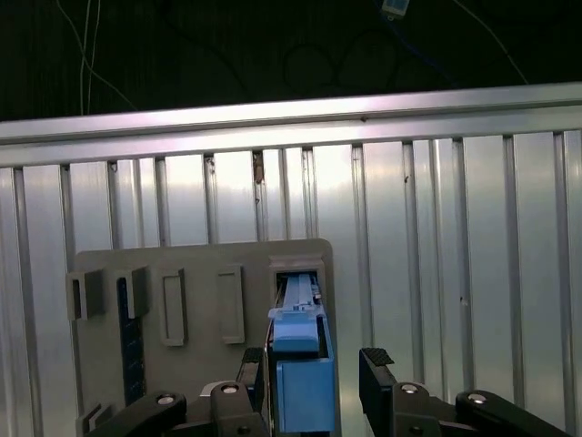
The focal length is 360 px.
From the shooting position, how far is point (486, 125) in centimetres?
28.3

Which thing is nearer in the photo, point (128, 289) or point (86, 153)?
point (128, 289)

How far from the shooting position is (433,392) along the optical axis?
11.38 inches

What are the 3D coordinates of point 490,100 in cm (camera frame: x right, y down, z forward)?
(15.7, -9.6, 27.9)

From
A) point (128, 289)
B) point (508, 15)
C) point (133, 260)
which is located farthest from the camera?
point (508, 15)

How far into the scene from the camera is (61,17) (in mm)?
1147

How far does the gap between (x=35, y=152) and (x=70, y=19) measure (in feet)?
3.78

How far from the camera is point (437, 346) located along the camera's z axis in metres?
0.29

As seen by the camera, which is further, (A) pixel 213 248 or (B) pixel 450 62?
(B) pixel 450 62

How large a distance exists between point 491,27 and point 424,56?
0.22 metres

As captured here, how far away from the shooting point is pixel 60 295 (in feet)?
0.97

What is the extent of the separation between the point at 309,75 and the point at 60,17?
82.6 cm

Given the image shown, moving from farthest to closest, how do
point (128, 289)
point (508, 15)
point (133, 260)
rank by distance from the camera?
point (508, 15) > point (133, 260) > point (128, 289)

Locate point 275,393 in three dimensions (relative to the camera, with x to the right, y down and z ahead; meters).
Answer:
(-0.005, 0.063, 0.133)

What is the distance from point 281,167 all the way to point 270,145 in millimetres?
20

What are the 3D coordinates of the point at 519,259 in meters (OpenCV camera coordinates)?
(0.184, 0.028, 0.285)

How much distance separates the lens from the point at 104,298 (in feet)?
0.94

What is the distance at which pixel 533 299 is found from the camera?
0.940 ft

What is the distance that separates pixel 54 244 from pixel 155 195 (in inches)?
3.75

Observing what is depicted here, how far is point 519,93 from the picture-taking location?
0.28 meters

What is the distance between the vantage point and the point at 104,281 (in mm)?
285

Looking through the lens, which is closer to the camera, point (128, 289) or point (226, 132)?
point (128, 289)

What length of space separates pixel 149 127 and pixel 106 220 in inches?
3.29
